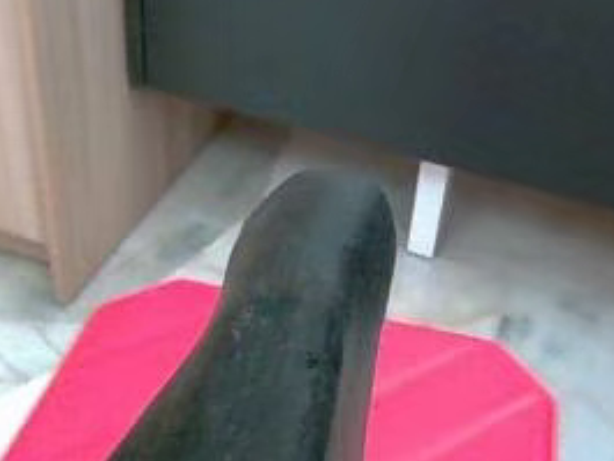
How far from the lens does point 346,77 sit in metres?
1.01

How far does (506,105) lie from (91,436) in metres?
0.63

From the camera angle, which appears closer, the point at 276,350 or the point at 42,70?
the point at 276,350

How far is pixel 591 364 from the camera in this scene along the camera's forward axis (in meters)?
1.11

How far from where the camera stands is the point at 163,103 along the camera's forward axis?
1.22 metres

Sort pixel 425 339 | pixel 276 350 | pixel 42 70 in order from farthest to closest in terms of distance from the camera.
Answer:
pixel 42 70
pixel 425 339
pixel 276 350

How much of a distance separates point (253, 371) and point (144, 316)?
47.2cm

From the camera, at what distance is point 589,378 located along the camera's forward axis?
1094 mm

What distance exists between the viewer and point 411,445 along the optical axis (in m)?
0.47

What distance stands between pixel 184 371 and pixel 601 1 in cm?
88.2

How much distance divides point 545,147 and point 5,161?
22.32 inches

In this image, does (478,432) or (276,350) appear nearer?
(276,350)

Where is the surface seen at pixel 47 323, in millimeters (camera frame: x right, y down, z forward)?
(-288, 103, 1111)

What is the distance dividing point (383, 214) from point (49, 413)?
40.5 cm

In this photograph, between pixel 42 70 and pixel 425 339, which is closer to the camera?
pixel 425 339

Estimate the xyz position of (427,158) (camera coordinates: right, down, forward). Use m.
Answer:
(0.134, -0.081, 1.038)

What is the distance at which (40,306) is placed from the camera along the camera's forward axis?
3.707 ft

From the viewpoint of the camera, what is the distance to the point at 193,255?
3.993ft

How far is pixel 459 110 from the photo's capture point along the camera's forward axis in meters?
0.99

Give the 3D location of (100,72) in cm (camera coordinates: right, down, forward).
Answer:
(-22.2, -17.3, 105.5)

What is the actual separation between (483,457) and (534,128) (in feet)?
1.87

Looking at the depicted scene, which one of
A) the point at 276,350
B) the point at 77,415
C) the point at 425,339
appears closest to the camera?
the point at 276,350

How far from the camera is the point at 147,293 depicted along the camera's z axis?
54.7 cm
